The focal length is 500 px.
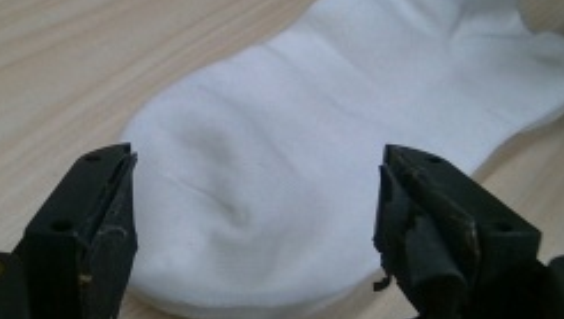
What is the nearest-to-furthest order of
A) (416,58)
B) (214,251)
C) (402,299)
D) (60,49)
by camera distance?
(214,251), (402,299), (60,49), (416,58)

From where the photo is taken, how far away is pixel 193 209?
0.389 feet

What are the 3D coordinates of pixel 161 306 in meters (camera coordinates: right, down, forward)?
(-0.029, 0.036, 0.118)

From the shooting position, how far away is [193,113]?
0.438 ft

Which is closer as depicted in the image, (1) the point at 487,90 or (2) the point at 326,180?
(2) the point at 326,180

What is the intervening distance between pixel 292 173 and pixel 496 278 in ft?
0.244

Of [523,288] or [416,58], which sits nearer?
[523,288]

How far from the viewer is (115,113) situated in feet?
0.511

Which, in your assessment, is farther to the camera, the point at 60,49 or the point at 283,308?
the point at 60,49

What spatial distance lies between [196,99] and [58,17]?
0.249 feet

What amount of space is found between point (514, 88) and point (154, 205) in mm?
139

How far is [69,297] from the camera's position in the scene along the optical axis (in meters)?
0.065

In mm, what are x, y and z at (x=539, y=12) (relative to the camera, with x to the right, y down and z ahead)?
(112, -64, 234)

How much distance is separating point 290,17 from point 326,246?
10.4 cm

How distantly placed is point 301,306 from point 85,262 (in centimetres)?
7.0

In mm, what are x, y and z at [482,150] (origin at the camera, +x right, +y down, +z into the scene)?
(65, -3, 172)

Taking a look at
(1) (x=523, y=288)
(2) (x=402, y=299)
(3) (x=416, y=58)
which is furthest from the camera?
(3) (x=416, y=58)

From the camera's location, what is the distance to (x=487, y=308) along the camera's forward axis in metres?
0.069

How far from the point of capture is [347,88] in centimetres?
17.3

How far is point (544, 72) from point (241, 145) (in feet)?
0.410

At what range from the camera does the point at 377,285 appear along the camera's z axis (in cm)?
13.6

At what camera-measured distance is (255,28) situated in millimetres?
191

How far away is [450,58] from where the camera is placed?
18.8 cm
